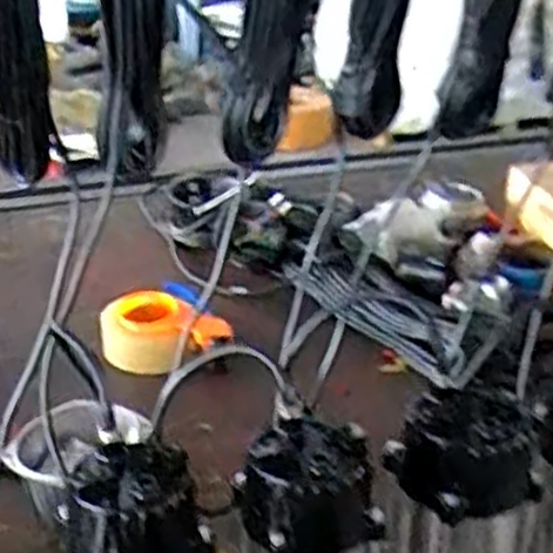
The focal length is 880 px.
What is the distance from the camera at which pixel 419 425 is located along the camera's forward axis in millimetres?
671

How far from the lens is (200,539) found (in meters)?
0.593

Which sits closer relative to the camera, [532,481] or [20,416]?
[532,481]

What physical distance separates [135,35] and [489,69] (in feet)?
1.205

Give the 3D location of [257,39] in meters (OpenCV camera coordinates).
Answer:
(-0.019, -0.225, 0.846)

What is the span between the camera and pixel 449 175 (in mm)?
1401

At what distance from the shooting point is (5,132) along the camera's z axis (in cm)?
84.6

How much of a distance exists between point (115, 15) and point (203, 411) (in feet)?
1.481

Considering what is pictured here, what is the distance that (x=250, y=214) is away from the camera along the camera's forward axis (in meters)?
1.331

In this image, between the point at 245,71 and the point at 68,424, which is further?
the point at 68,424

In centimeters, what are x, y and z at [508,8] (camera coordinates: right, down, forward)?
(22.7, -26.5, 91.9)

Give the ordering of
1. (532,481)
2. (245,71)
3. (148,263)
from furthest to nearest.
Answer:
(148,263) → (245,71) → (532,481)

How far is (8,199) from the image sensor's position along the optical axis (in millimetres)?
1482

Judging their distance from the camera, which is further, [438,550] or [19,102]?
[19,102]

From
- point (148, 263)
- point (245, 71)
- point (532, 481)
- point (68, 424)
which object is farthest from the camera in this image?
point (148, 263)

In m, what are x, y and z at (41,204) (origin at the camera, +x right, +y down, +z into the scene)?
(-0.409, -0.125, 1.500)

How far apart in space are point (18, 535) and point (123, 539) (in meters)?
0.308

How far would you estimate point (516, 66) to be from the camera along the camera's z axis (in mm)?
963

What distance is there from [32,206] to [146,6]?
2.503 feet

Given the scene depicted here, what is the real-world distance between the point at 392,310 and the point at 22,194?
0.681 metres

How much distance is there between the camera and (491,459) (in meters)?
0.655

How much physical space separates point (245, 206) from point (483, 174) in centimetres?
36.2

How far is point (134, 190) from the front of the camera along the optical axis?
1.504 metres
